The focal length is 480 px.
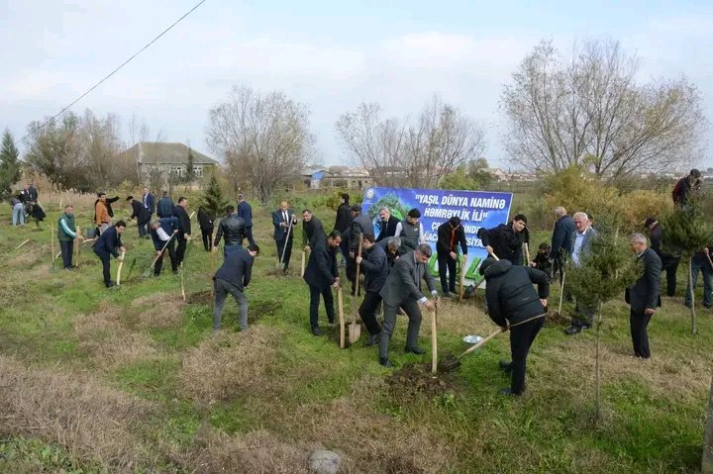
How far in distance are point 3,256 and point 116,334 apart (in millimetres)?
9679

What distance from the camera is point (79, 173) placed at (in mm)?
40156

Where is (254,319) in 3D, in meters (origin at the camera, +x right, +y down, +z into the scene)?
(-1.79, 1.45, 8.51)

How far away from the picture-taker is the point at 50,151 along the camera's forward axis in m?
39.3

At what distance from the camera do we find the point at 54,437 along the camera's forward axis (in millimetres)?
4070

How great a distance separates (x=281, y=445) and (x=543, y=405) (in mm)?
2913

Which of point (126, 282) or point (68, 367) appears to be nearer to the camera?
point (68, 367)

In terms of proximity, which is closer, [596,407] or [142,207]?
[596,407]

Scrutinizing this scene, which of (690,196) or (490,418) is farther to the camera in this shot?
(690,196)

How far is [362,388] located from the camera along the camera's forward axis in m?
5.90

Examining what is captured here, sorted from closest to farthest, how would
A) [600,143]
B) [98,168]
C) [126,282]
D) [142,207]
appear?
[126,282], [142,207], [600,143], [98,168]

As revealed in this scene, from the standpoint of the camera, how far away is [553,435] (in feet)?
16.2

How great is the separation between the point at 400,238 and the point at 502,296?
3571 mm

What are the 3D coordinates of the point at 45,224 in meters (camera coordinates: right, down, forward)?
(-13.62, -0.56, 21.08)

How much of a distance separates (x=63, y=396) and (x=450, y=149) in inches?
862

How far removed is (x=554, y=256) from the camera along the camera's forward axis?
876 cm

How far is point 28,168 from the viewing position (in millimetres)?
40125

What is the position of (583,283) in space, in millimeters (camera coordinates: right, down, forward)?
(2341, 480, 4965)

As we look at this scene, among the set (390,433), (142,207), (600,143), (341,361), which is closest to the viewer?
(390,433)

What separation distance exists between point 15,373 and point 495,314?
5.53 metres

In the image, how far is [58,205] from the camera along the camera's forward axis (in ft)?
92.7

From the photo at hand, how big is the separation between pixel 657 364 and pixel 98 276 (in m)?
11.9

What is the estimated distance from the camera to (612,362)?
20.9ft
